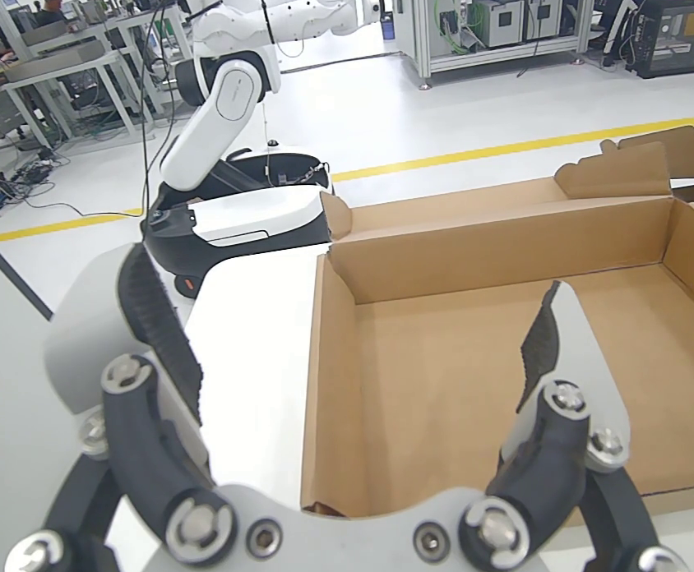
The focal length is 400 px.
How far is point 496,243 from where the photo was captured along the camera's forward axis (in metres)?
0.35

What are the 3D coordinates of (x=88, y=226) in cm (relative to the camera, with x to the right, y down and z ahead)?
(-143.6, -32.9, 212.3)

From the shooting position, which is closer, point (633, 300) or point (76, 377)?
point (76, 377)

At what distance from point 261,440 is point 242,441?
0.052 feet

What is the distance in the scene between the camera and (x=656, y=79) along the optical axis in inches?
88.75

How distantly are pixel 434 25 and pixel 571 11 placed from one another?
1082 mm

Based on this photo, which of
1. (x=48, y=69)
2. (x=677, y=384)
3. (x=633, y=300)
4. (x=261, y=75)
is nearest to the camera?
(x=677, y=384)

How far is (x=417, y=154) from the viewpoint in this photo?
204.8cm

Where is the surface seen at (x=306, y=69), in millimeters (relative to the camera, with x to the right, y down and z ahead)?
(-372, -1981, 3471)

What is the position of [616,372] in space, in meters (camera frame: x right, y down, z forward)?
(0.199, 0.064, 0.288)

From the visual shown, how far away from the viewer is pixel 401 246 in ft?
1.18

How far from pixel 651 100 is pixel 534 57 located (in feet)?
3.60

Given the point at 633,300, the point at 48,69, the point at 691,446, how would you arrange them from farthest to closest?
1. the point at 48,69
2. the point at 633,300
3. the point at 691,446

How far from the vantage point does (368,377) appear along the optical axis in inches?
12.89

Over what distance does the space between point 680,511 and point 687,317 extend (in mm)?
158

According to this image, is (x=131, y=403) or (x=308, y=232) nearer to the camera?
(x=131, y=403)

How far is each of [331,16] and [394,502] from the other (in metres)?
1.04

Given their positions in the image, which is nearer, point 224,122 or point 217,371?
point 217,371

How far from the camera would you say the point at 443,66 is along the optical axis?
8.700 feet

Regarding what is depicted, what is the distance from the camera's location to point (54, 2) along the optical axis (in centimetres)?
318.7

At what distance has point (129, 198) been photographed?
2.27 metres

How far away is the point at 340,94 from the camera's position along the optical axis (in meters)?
2.85

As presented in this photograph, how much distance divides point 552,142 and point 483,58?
1121mm
